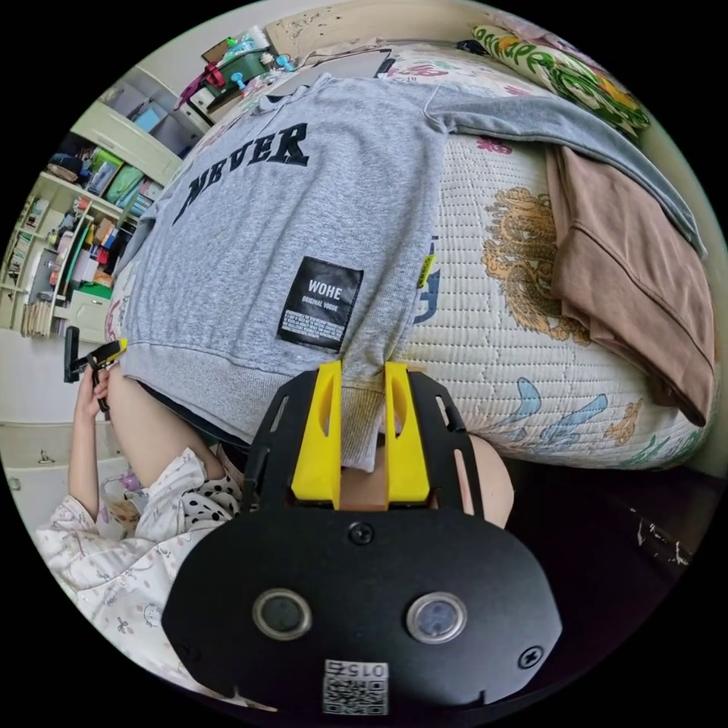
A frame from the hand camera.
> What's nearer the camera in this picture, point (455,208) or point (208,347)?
point (455,208)
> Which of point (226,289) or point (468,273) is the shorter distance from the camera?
point (468,273)
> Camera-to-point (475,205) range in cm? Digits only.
17.3
